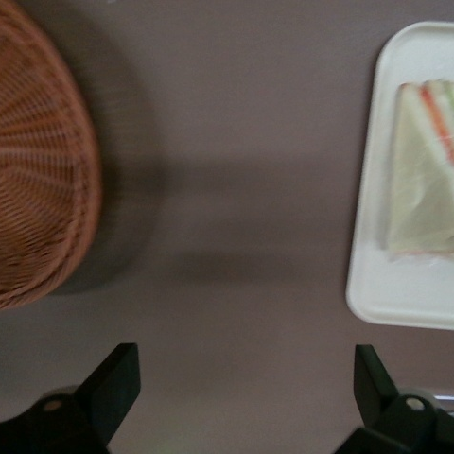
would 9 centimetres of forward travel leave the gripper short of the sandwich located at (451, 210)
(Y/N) Y
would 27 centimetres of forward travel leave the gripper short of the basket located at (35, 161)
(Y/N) N
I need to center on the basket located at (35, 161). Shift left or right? left
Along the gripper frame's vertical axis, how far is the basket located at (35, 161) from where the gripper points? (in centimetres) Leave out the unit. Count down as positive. -8.7
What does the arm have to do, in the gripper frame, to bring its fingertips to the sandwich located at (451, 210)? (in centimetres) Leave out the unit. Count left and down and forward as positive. [-14.8, -4.8, 12.7]
